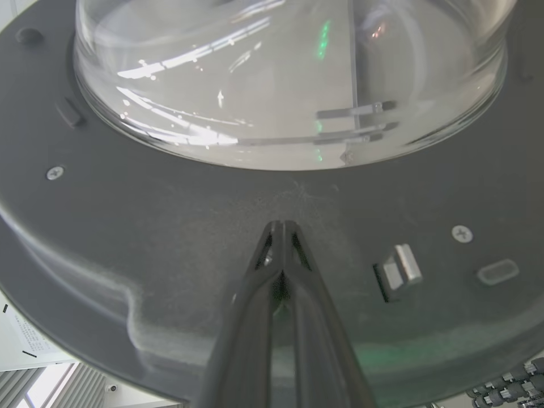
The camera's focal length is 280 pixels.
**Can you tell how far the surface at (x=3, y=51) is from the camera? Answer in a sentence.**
It's roughly 193 millimetres from the lens.

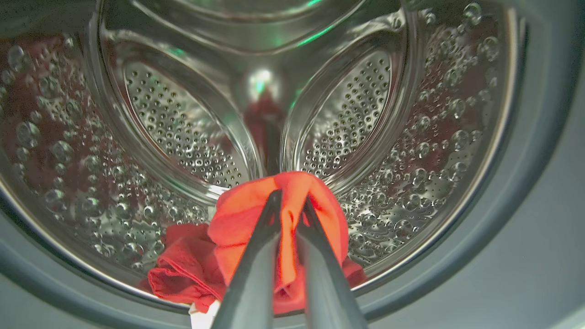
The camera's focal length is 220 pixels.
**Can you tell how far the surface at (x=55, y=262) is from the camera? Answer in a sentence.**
It's roughly 157 millimetres from the lens.

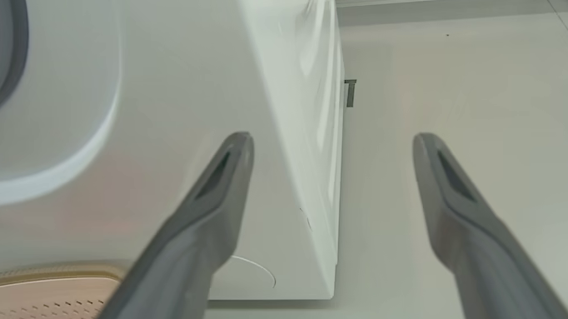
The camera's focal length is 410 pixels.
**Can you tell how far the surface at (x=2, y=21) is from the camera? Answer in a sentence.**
It's roughly 240 millimetres from the lens.

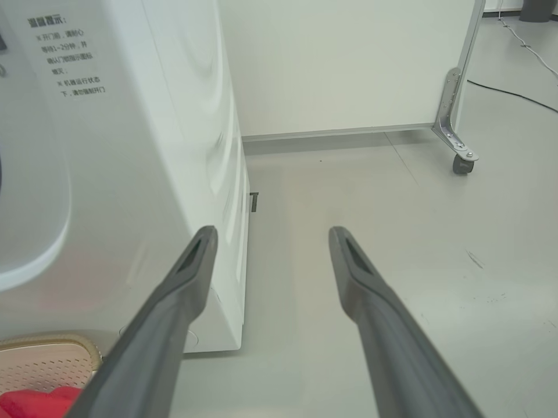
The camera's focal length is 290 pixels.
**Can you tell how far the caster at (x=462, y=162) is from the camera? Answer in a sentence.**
It's roughly 748 millimetres from the lens.

